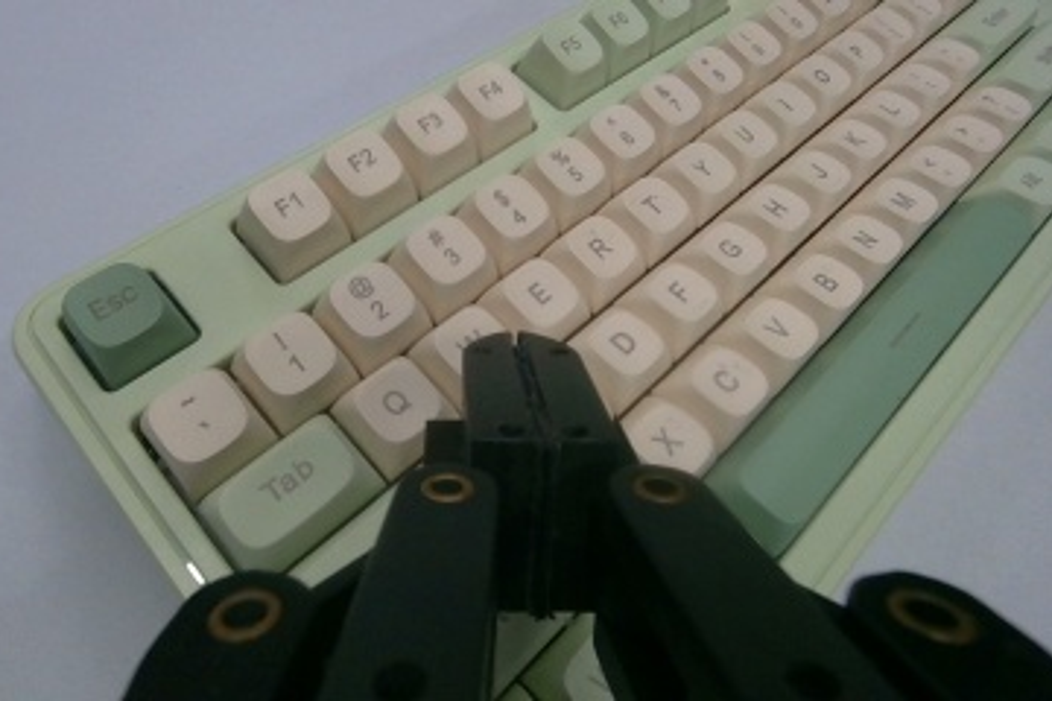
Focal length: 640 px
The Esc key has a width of 20 mm.
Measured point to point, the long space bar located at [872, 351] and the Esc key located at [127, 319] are 147 mm apart.
